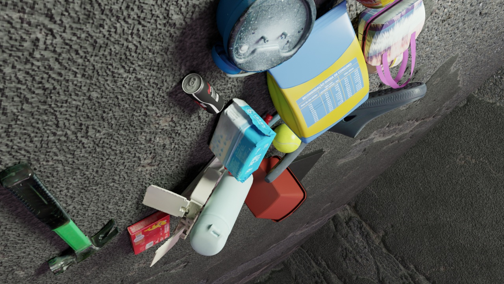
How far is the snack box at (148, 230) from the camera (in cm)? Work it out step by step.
Edges: (130, 241), (169, 220)
Real size across the line of sight ~ 9.9 cm
Apparent size = sqrt((169 - 130)**2 + (241 - 220)**2) = 44 px
Focal length ~ 360 px
Depth = focal length * real size / apparent size = 360 * 9.9 / 44 = 81.0 cm
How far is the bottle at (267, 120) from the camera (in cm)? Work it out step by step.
Edges: (271, 115), (228, 172)
Real size across the line of sight ~ 14.3 cm
Apparent size = sqrt((271 - 228)**2 + (172 - 115)**2) = 71 px
Depth = focal length * real size / apparent size = 360 * 14.3 / 71 = 72.5 cm
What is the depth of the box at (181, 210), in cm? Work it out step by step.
Edges: (208, 164), (149, 266)
Real size across the line of sight ~ 22.7 cm
Apparent size = sqrt((208 - 149)**2 + (266 - 164)**2) = 118 px
Depth = focal length * real size / apparent size = 360 * 22.7 / 118 = 69.3 cm
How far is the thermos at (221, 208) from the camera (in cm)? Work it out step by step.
Edges: (235, 178), (200, 254)
Real size across the line of sight ~ 16.3 cm
Apparent size = sqrt((235 - 200)**2 + (254 - 178)**2) = 84 px
Depth = focal length * real size / apparent size = 360 * 16.3 / 84 = 69.9 cm
